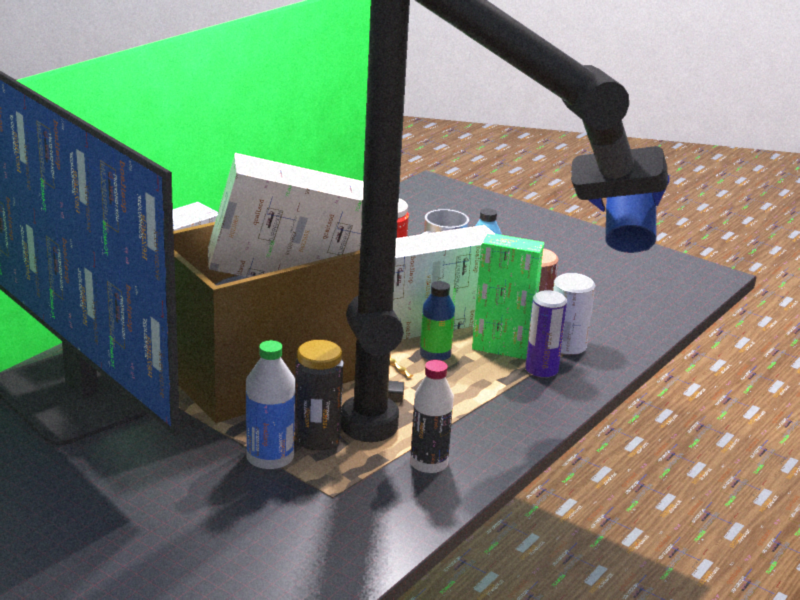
the jar at x=318, y=395 camera depth (m): 1.78
camera proximity pixel x=151, y=282 vs the can at x=546, y=334: pixel x=151, y=282
true distance the bottle at x=270, y=410 to the monitor at x=86, y=271 (m): 0.31
